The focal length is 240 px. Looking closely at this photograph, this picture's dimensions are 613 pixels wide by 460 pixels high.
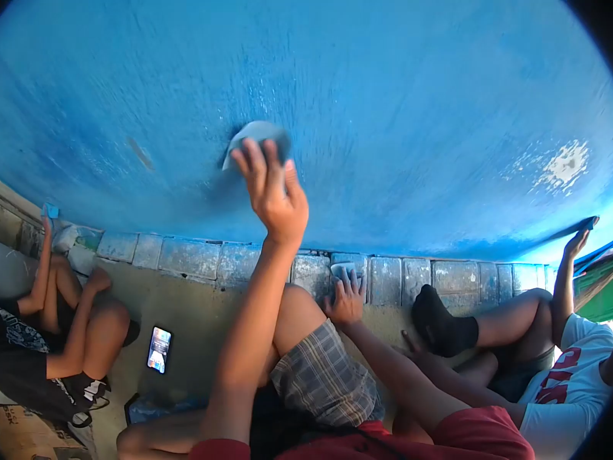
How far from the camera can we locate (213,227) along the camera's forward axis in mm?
576

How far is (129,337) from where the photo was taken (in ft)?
1.713

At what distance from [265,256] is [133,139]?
0.272 m

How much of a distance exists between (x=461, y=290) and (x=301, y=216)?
0.635 metres

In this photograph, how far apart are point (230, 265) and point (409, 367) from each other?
0.532 metres

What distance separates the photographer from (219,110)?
0.749 ft

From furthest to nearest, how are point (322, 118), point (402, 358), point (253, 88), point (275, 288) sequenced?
point (402, 358)
point (275, 288)
point (322, 118)
point (253, 88)

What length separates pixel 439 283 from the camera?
63.7cm

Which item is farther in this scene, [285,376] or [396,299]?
[396,299]

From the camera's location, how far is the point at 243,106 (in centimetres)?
22.5

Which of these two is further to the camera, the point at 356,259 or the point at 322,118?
the point at 356,259

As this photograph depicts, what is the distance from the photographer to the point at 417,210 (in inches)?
16.02

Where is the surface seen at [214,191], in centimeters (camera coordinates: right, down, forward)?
(-16.4, -7.1, 39.6)

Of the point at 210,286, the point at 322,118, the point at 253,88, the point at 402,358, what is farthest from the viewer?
the point at 210,286

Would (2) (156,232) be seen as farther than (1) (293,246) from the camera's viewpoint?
Yes

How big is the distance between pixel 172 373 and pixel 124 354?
192 mm

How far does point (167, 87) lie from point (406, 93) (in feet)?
0.815

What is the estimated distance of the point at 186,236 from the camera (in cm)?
67.0

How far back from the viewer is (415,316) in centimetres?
58.2

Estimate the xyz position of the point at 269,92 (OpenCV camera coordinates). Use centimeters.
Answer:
(-3.4, -13.9, 20.7)

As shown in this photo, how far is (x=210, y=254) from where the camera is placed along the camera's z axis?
0.651 metres

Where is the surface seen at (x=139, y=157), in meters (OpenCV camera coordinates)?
(-0.272, -0.122, 0.303)

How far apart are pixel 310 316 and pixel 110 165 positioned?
1.665 ft
